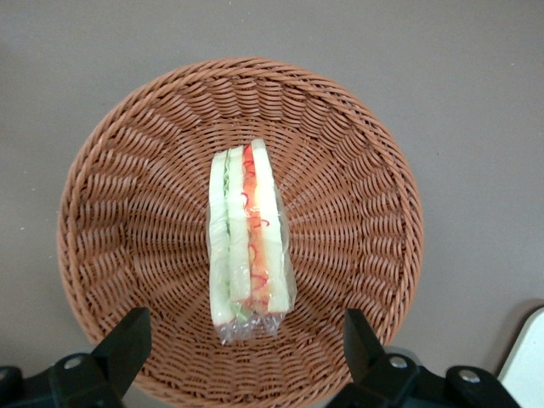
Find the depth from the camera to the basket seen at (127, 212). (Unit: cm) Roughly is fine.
30 centimetres.
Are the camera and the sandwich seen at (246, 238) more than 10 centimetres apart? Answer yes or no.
Yes.
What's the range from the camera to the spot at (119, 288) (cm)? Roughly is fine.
29 centimetres.
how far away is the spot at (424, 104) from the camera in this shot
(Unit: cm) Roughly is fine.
32 centimetres.
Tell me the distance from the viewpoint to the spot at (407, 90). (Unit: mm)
314 millimetres.
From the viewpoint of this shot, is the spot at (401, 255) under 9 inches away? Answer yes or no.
No.
